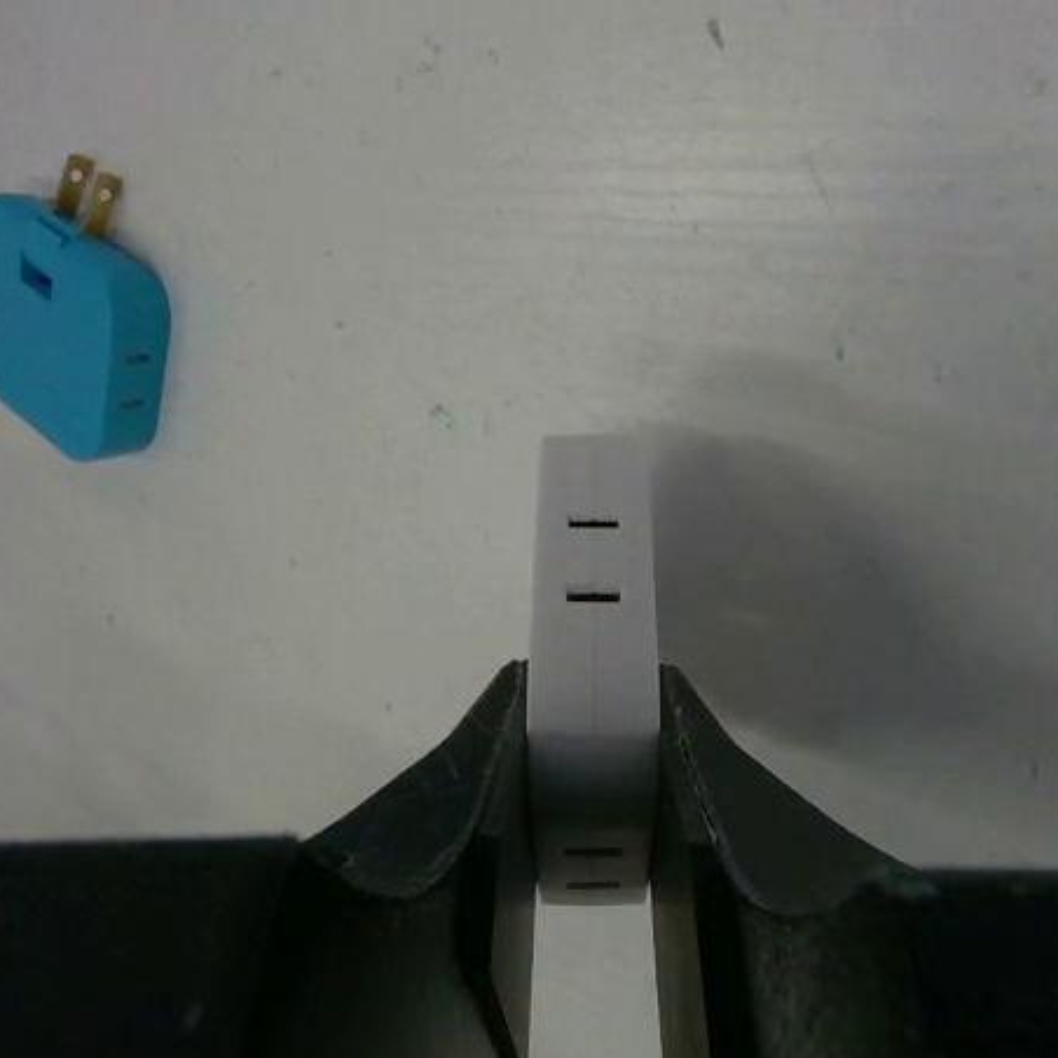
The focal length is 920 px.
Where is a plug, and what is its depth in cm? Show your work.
Location: (66, 314)
Edges: (15, 194), (120, 452)
Span in pixels = √((120 - 15)² + (452 - 194)²) = 279 px
Actual span ≈ 7.0 cm
Distance from the camera = focal length × actual span / span in pixels = 920 × 7.0 / 279 = 23.1 cm
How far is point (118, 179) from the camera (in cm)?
22.6
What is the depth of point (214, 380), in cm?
22.9
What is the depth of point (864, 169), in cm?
13.8
